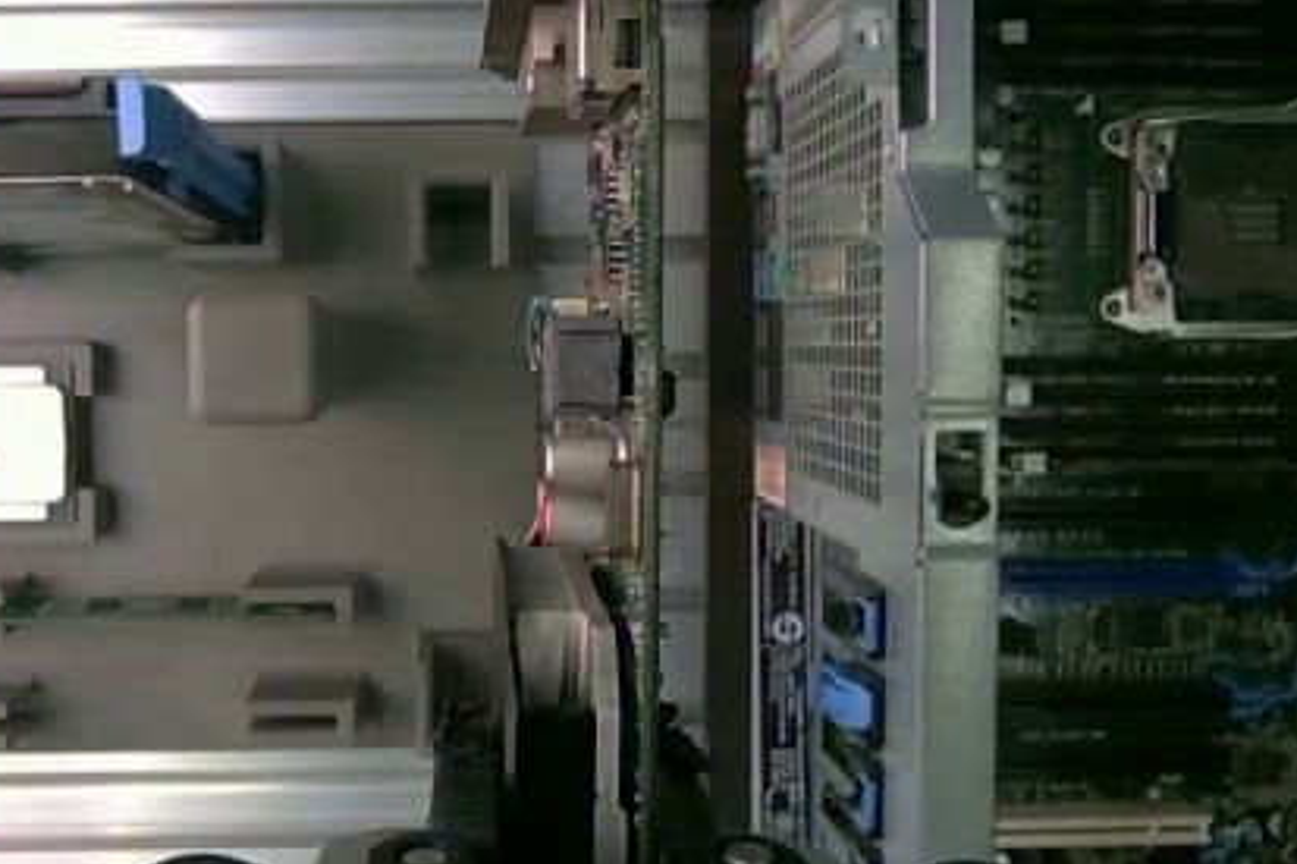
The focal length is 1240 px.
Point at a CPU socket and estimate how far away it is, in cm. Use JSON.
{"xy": [1251, 199], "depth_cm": 40.3}
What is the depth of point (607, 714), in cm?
12.2
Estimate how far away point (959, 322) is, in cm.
25.3
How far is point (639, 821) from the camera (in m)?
0.121
